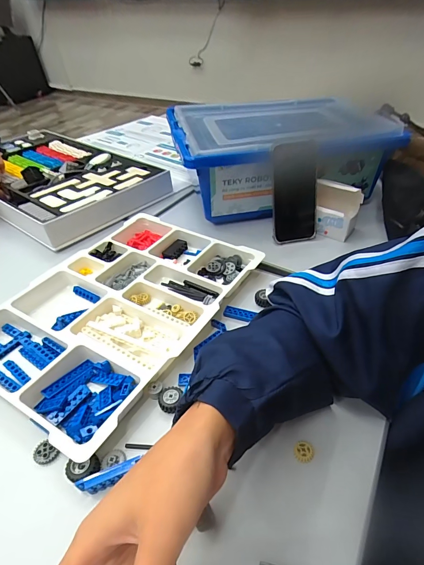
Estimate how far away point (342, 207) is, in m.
0.58
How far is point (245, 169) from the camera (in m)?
0.61
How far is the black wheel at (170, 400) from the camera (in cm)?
37.3
